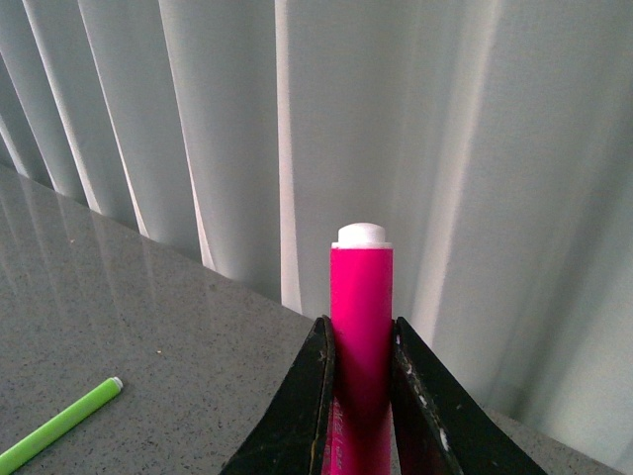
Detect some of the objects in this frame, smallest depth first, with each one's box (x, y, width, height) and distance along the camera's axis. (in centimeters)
1. white curtain: [0, 0, 633, 474], 25.4 cm
2. green marker: [0, 377, 123, 98], 30.6 cm

